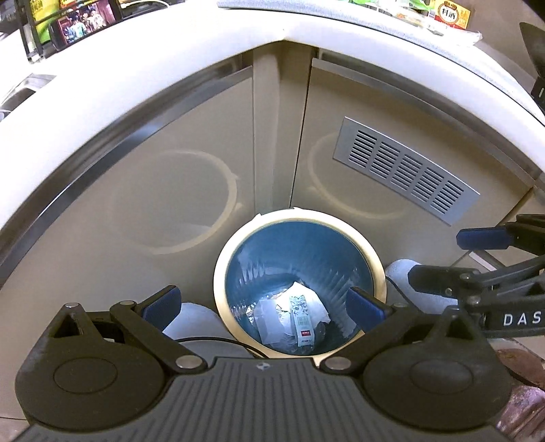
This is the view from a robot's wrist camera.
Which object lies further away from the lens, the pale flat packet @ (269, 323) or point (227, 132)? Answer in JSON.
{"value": "pale flat packet @ (269, 323)"}
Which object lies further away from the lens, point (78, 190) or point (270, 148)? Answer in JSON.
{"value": "point (270, 148)"}
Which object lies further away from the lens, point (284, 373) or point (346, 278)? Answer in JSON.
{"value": "point (346, 278)"}
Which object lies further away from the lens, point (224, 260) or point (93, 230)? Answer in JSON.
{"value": "point (224, 260)"}
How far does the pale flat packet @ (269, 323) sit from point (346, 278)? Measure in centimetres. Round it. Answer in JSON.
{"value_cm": 22}
